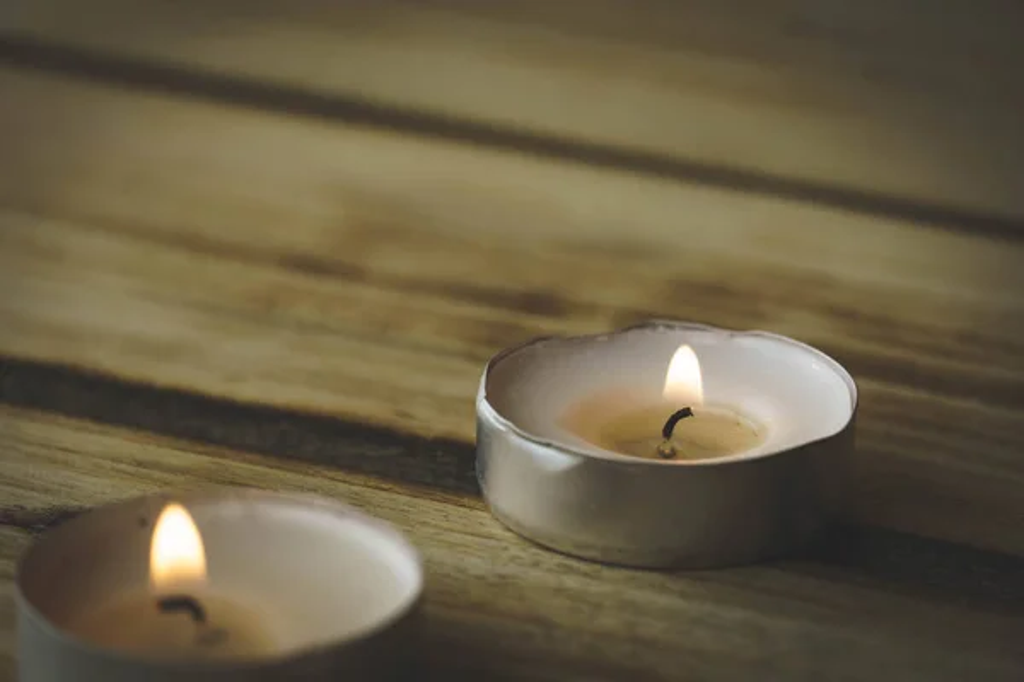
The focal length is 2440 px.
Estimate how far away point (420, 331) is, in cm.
30.6
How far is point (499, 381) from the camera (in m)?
0.266
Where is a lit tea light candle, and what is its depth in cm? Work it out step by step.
Pixel: (664, 442)
Endpoints: (480, 445), (852, 442)
Apparent size = √((852 − 480)² + (445 − 442)²) = 372 px
Physical size ≈ 3.9 cm
Depth = focal length × physical size ÷ apparent size = 2440 × 3.9 ÷ 372 = 25.6 cm
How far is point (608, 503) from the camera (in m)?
0.239
